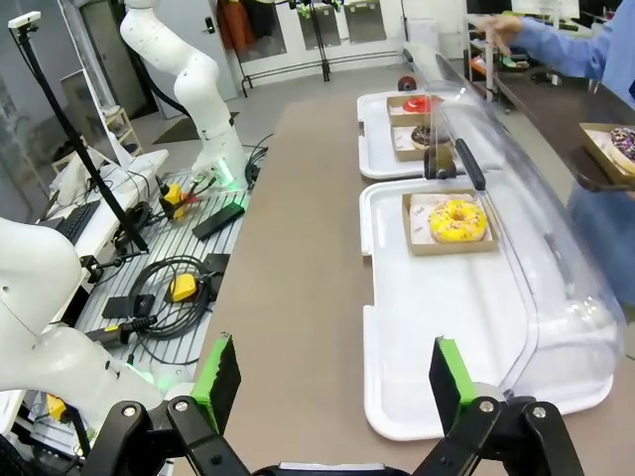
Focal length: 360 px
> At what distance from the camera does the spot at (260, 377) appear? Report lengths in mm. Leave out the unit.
450
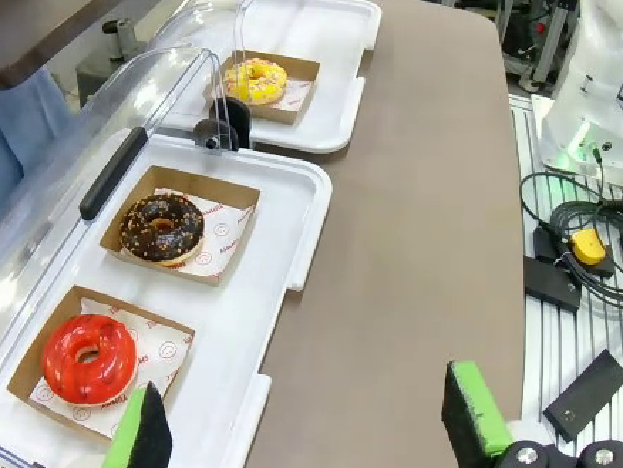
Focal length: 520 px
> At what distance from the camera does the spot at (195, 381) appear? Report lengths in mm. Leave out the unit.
454
